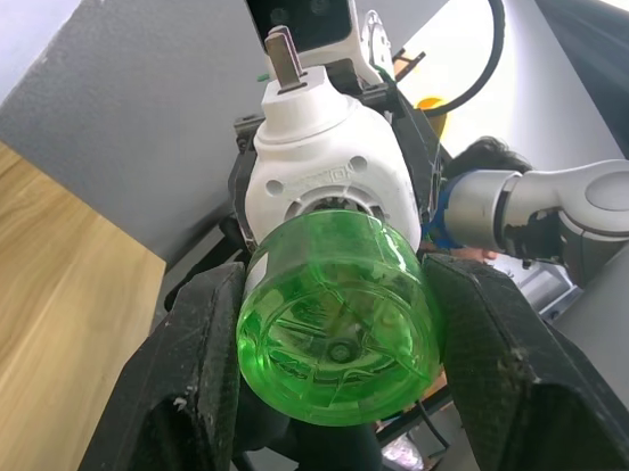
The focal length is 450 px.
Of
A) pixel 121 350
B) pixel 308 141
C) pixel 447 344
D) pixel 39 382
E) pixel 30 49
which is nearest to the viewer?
pixel 447 344

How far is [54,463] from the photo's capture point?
0.987 ft

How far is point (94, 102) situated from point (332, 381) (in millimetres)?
732

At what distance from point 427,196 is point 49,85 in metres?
0.691

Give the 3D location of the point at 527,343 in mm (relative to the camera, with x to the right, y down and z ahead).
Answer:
(31, 16, 66)

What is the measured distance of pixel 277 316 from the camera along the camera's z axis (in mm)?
87

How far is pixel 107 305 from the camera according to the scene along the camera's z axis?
452 mm

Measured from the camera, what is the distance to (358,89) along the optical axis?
7.74 inches

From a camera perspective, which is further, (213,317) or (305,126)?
(305,126)

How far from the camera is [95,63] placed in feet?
2.147

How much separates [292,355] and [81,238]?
47.9cm

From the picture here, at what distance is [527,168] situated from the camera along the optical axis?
37.2 centimetres

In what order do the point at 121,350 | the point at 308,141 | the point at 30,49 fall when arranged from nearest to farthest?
the point at 308,141 → the point at 121,350 → the point at 30,49

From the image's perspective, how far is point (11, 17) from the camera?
0.454m

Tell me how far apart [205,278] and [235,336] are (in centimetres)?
1.3

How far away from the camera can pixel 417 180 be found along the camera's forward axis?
0.146 metres

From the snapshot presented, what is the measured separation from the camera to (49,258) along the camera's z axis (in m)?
0.431

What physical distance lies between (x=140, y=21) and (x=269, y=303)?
682 mm

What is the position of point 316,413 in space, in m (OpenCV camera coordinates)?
(0.000, 0.039, 0.098)

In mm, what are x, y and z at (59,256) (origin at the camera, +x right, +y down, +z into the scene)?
(-258, 21, 445)

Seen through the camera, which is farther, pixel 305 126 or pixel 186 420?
pixel 305 126

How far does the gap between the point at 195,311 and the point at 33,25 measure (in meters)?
0.597

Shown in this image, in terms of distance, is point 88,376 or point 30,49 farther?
point 30,49
